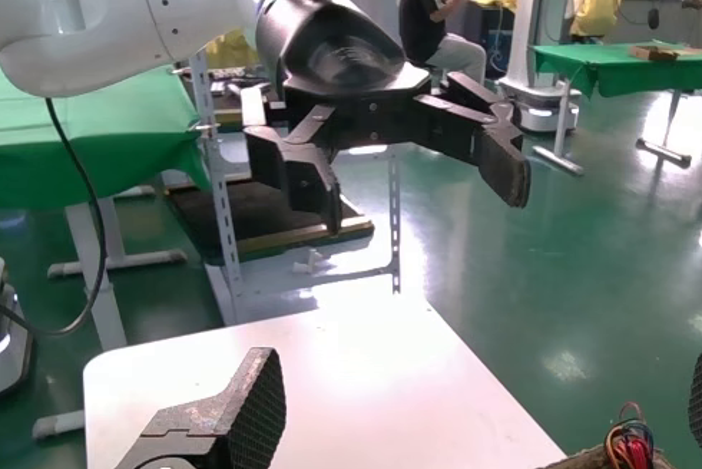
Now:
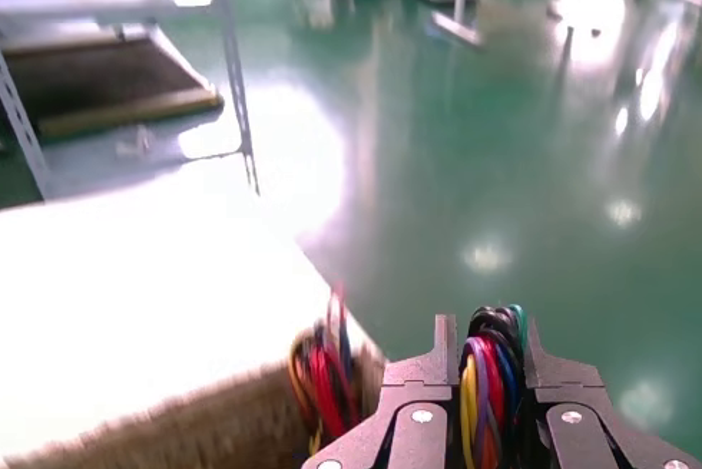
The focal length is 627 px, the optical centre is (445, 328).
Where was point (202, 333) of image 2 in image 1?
[420, 425]
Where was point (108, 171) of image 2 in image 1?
[283, 284]
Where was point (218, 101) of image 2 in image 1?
[371, 228]
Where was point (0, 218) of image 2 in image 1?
[251, 328]
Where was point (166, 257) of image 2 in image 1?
[381, 363]
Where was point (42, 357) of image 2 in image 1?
[304, 438]
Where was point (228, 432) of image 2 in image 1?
out of view
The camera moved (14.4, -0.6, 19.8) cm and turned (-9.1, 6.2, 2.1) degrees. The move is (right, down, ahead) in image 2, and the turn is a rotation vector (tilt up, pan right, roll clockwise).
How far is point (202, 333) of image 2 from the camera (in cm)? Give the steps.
Same point in image 1: (420, 425)
Lens distortion: small
Corrected for the turn = (420, 425) rotated by (9.1, -6.2, -2.1) degrees = (354, 327)
Parallax in x = 354 − 202 = 152 px
Pixels from centre = 354 − 445 = -91 px
Depth = (focal length × move right − pixels from centre × move ahead) / parallax = (627 × 14.4 − (-91) × 19.8) / 152 = (9028.8 − (-1801.8)) / 152 = 10830.6 / 152 = 71.3 cm
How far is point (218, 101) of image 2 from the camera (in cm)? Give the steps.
Same point in image 1: (371, 228)
Lens distortion: small
Corrected for the turn = (371, 228) rotated by (9.1, -6.2, -2.1) degrees = (291, 123)
Parallax in x = 291 − 218 = 73 px
Pixels from centre = 291 − 445 = -154 px
Depth = (focal length × move right − pixels from centre × move ahead) / parallax = (627 × 14.4 − (-154) × 19.8) / 73 = (9028.8 − (-3049.2)) / 73 = 12078 / 73 = 165.5 cm
